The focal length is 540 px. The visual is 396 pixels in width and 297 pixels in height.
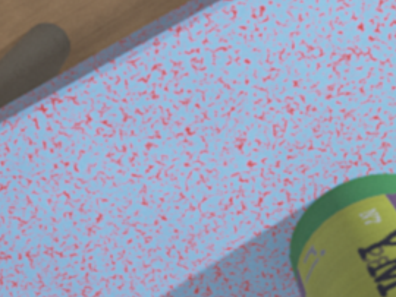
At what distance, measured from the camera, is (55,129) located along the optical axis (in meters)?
0.191

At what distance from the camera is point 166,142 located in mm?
196

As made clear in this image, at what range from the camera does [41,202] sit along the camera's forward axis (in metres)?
0.204

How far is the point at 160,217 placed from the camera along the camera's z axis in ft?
0.687

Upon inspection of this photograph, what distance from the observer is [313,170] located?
0.668ft
